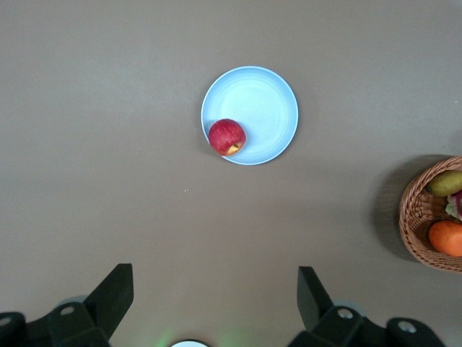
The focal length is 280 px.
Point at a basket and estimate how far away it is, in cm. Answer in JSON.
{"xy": [421, 210], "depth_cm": 60.6}
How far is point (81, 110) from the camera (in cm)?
61.1
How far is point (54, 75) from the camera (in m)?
0.60
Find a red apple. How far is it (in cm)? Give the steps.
Position in the image: (227, 135)
Edge pixels: (213, 124), (239, 150)
Size in the image = √((239 − 213)² + (150 − 124)²) = 37 px
Physical size ≈ 7.3 cm
Depth = focal length × physical size ÷ size in the image = 280 × 7.3 ÷ 37 = 55.2 cm
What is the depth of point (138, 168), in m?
0.63
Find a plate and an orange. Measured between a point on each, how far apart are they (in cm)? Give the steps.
Plate: pixel (250, 95), depth ≈ 58.6 cm
Orange: pixel (445, 233), depth ≈ 56.4 cm
Gap across the image ≈ 48.5 cm
Depth gap = 58.6 − 56.4 = 2.2 cm
Total distance = √(gap across the image² + depth gap²) = √(48.5² + 2.2²) = 48.5 cm
